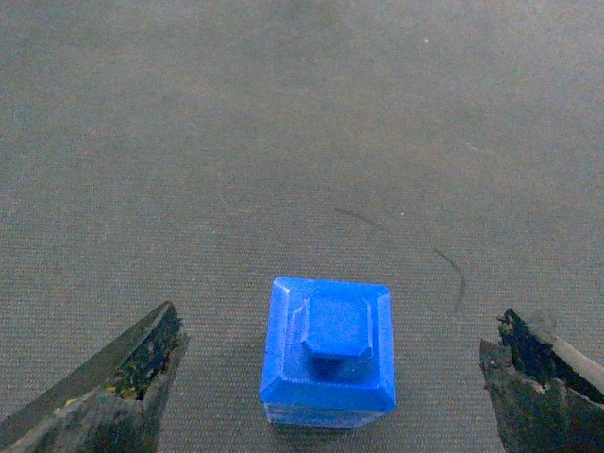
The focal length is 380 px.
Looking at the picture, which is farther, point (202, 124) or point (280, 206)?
point (202, 124)

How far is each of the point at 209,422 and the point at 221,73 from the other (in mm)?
284

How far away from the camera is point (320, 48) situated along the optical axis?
37.4 centimetres

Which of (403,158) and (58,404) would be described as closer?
(58,404)

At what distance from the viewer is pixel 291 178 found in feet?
0.89

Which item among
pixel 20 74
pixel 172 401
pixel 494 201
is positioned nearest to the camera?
pixel 172 401

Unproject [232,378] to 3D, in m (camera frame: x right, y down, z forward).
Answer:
(-0.040, 0.072, 0.192)

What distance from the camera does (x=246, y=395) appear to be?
18.8 centimetres

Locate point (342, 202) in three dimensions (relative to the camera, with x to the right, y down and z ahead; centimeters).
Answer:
(2.1, -2.3, 26.2)

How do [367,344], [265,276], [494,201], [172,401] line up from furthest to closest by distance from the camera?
1. [494,201]
2. [265,276]
3. [172,401]
4. [367,344]

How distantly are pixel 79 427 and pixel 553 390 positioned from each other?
0.289 ft

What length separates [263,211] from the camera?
252mm

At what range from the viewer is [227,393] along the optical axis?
0.19 meters

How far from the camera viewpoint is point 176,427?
0.18 m

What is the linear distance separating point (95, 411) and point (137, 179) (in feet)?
0.73

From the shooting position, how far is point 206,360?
0.645ft

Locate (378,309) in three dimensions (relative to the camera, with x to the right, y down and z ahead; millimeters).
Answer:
(25, 27, 140)

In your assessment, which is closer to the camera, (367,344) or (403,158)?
(367,344)

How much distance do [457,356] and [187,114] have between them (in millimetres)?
259

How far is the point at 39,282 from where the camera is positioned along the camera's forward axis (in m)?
0.21

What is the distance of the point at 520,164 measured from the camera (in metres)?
0.30

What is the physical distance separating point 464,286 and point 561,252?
3.07 inches

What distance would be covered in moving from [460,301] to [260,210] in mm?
137
